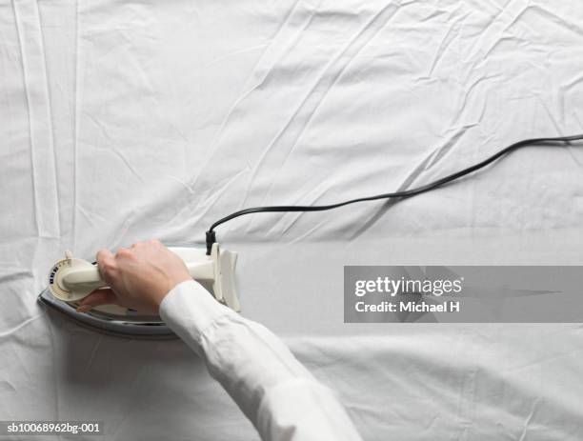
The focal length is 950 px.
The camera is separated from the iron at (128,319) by 131.3 cm.
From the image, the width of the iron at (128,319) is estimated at 12.7 cm.
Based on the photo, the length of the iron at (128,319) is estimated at 26.0 cm.
